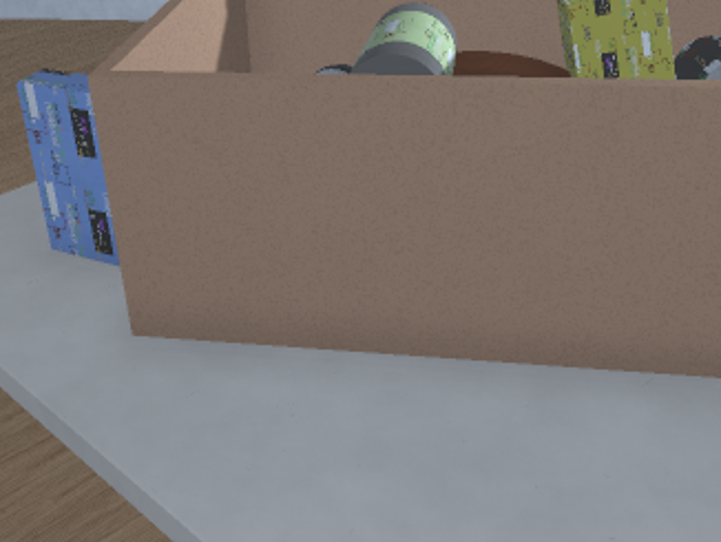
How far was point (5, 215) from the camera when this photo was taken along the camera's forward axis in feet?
3.086

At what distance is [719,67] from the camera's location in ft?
2.630

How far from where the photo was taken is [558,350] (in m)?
0.711

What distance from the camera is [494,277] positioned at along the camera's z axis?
685 millimetres

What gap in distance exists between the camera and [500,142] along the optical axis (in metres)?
0.630

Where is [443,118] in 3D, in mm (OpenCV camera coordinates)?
(54, -101, 626)

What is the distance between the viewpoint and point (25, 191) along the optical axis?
3.235ft

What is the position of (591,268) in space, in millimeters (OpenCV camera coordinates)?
(159, -2, 671)

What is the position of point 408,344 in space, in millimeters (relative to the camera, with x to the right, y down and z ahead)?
(35, 55, 727)

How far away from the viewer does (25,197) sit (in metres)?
0.973

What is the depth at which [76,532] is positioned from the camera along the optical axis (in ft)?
5.543

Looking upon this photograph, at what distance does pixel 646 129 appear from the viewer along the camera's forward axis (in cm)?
61.2
